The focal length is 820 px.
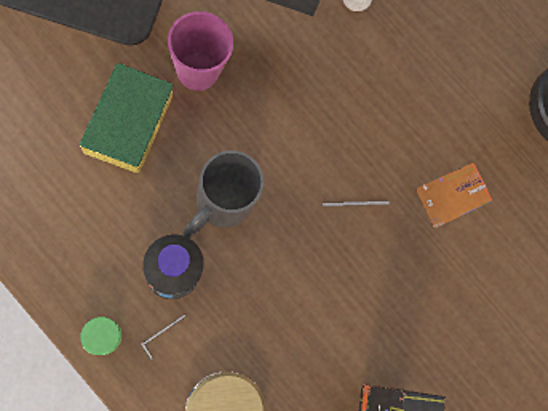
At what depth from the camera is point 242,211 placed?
86.5cm

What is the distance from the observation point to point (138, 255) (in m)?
0.95

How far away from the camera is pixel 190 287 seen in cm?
85.8

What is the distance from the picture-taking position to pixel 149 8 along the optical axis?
98.7cm

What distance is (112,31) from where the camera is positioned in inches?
38.45

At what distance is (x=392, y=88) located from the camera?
1018 mm
